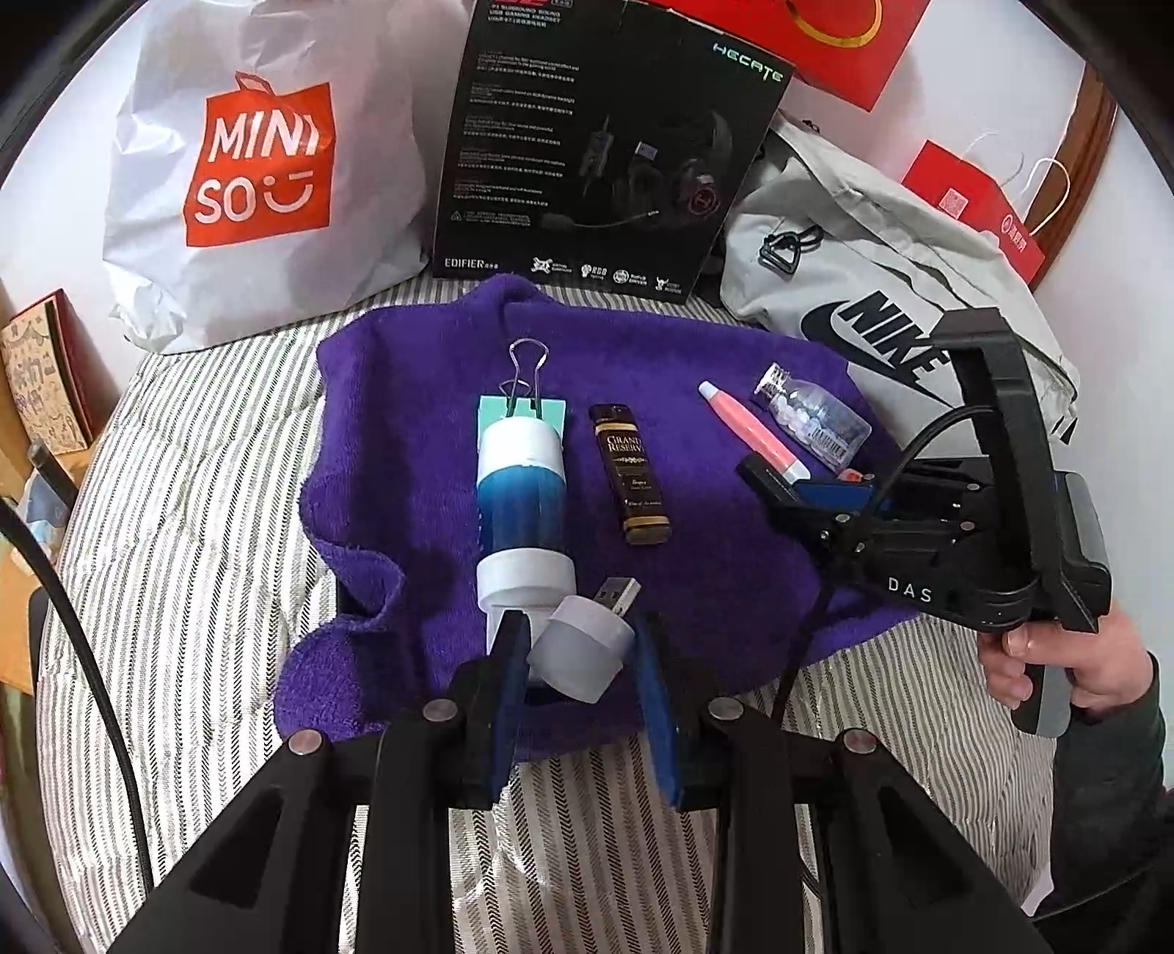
width across the white USB night light - 0.8 in.
the blue-and-white tube compared to the purple towel, nearer - The blue-and-white tube.
the brown Grand Reserve bottle vs the white USB night light farther - The brown Grand Reserve bottle.
camera depth of the black Edifier headset box - 8.4 in.
